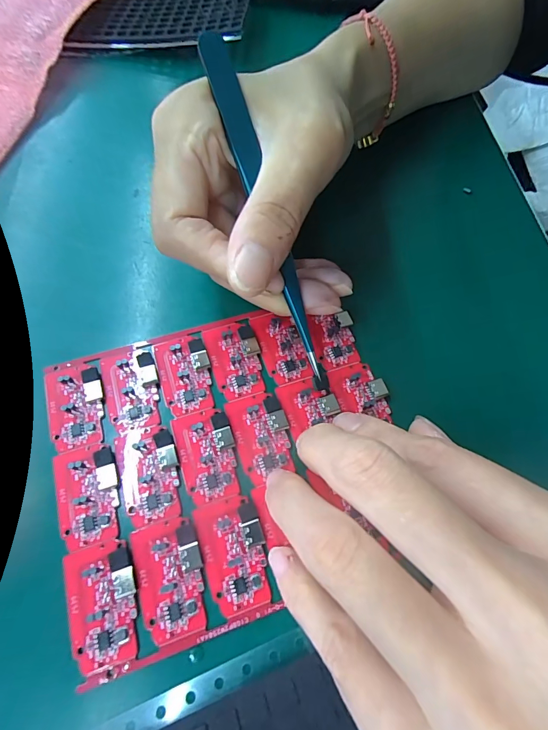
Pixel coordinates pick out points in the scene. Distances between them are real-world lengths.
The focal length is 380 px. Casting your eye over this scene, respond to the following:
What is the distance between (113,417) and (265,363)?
0.066 meters

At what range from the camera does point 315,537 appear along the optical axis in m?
0.092

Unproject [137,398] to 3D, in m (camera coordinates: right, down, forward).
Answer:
(-0.056, 0.014, 0.156)

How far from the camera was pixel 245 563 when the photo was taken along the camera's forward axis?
13.2 cm

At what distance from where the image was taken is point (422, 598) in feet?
0.265

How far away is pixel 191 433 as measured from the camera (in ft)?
0.495

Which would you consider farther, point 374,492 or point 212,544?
point 212,544

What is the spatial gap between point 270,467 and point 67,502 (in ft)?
0.244

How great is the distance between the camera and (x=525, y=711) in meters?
0.066

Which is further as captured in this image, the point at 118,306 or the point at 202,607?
the point at 118,306

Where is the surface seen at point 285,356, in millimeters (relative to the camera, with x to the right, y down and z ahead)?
(5, -4, 168)

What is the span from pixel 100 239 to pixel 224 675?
0.629ft

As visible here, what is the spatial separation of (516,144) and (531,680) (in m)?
0.920

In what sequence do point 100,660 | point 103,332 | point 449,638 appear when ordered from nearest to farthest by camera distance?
point 449,638
point 100,660
point 103,332

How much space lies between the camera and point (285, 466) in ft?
0.480

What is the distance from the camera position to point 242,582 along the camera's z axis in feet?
0.423

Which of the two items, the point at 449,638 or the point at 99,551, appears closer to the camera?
the point at 449,638

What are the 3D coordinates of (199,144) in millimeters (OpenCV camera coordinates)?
(-26, -76, 130)

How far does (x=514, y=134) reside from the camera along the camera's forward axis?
2.373ft

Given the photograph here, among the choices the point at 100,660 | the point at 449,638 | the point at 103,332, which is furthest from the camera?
the point at 103,332

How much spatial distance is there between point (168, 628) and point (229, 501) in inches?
1.68

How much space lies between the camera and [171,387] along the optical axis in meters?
0.159
